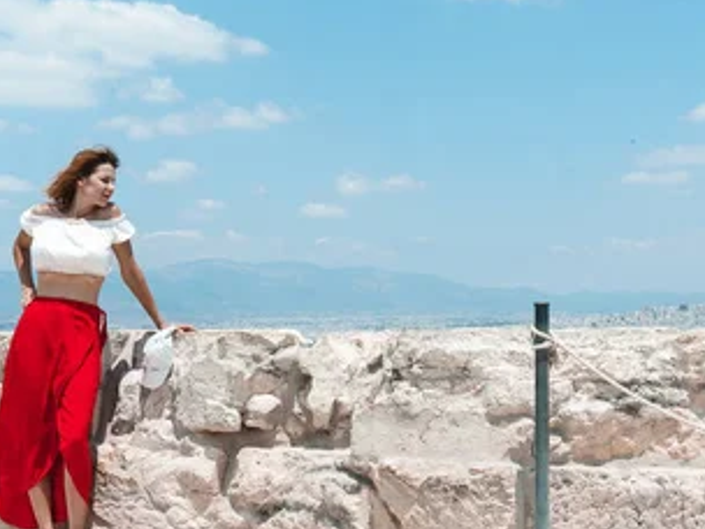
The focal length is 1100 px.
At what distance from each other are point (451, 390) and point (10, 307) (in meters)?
2.27

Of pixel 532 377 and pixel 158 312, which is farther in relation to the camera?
pixel 158 312

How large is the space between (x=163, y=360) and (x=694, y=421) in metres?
2.06

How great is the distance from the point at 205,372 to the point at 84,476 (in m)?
0.68

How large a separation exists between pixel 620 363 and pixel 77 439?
2126mm

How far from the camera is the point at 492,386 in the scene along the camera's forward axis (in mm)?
3738

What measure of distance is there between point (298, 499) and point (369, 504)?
0.28 meters

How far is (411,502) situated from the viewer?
3816 mm

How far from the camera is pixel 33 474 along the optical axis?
444 centimetres

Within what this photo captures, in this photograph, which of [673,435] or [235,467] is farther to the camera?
[235,467]

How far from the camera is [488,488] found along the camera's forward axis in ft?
12.0

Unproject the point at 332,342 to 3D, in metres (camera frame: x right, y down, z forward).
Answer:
(-0.07, 0.30, 4.20)

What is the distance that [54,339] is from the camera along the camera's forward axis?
4462 millimetres

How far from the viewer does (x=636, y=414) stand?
358 cm

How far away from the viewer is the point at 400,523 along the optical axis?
12.8 ft

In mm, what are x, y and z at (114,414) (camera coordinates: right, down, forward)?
(-982, 619, 4593)

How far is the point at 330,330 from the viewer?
4.41 m

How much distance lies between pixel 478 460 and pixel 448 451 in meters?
0.12

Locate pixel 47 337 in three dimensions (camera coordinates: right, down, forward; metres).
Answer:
(-1.22, 0.29, 4.46)

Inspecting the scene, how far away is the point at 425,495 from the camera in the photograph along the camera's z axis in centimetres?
377

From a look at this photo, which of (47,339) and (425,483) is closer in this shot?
(425,483)
